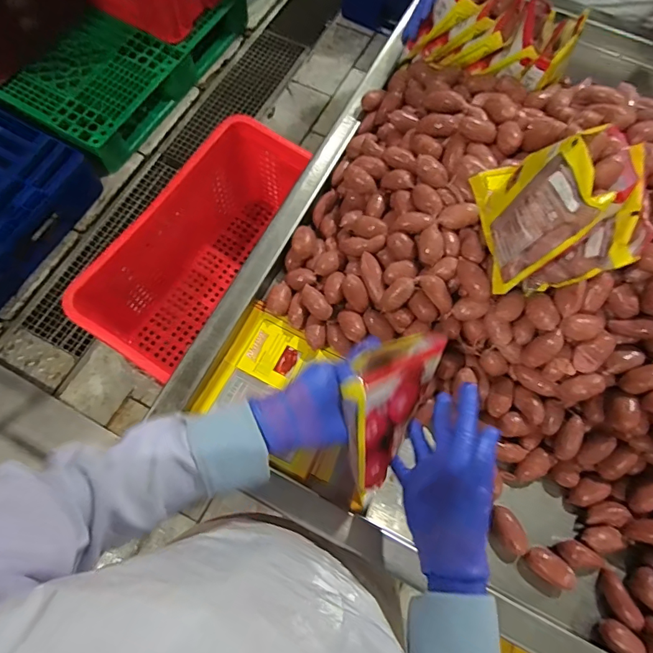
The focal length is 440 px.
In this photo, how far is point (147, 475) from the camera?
1.217 ft

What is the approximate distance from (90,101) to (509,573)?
6.257 feet

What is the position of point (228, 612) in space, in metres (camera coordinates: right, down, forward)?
(-0.051, 0.150, 0.229)

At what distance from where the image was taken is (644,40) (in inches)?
32.77

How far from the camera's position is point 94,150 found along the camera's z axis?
155.7 centimetres

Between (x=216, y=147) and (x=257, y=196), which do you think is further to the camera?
(x=257, y=196)

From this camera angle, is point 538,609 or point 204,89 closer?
point 538,609

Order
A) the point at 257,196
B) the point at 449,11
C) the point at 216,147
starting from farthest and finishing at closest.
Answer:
the point at 257,196
the point at 216,147
the point at 449,11

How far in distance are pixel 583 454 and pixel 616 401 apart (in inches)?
3.21

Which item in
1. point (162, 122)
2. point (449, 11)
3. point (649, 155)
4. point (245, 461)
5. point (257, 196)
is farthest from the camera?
point (162, 122)

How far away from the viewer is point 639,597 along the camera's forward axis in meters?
0.528

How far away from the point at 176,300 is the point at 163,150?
1.044 m

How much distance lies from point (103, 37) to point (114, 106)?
0.824 ft

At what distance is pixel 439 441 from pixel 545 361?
19.2 centimetres

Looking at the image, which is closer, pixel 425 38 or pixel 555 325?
pixel 555 325

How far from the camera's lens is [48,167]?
4.904 feet

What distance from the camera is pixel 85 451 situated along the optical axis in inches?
15.37

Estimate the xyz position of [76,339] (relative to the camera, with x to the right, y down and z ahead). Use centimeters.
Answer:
(-87.4, 4.7, 152.3)

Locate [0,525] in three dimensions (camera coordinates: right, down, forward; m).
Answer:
(-0.206, 0.125, 0.275)

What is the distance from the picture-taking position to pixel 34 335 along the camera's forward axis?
1.519 metres

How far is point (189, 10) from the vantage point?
1.662 m

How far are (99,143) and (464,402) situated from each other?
1635 mm

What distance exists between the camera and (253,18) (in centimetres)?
195.7
